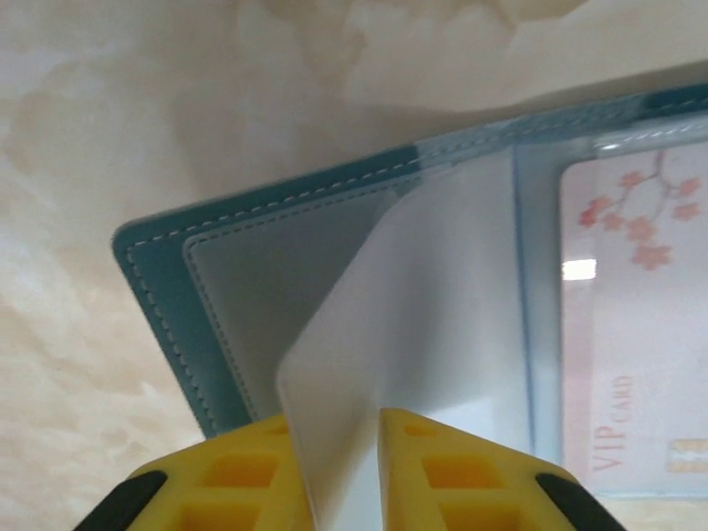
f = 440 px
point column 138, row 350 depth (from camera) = 5.1 in
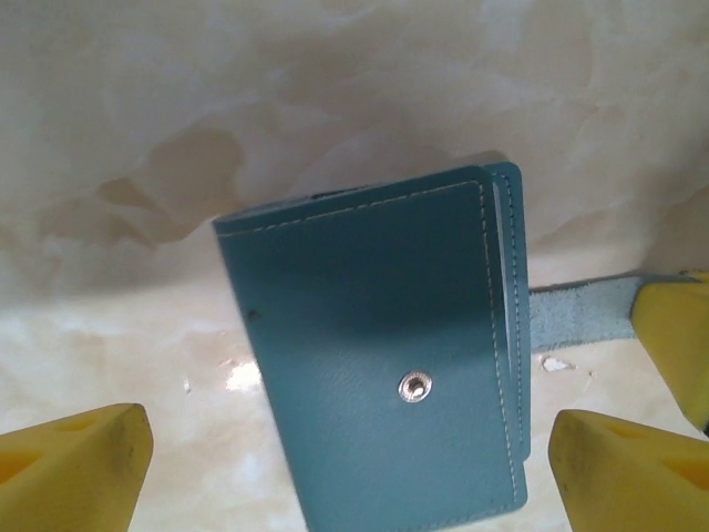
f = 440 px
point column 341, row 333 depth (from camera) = 4.2 in
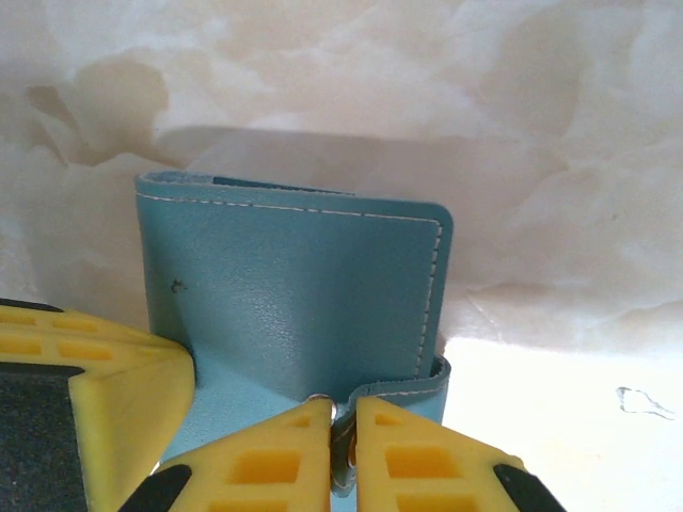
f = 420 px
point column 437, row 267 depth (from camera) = 3.6 in
